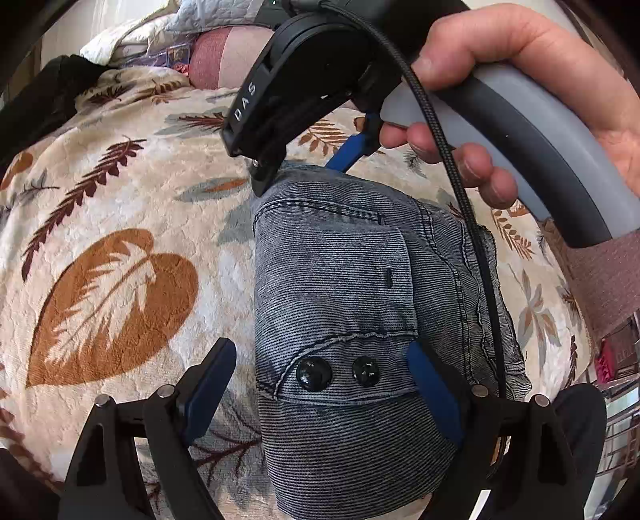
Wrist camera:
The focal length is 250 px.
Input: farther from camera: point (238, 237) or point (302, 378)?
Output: point (238, 237)
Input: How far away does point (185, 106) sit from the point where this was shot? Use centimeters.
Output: 30.7
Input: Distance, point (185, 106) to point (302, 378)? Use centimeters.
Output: 45.7
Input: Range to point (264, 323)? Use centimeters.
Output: 11.0
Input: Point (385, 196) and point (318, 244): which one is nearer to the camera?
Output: point (318, 244)
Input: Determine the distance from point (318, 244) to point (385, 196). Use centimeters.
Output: 7.6
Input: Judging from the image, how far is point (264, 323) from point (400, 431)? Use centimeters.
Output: 7.9
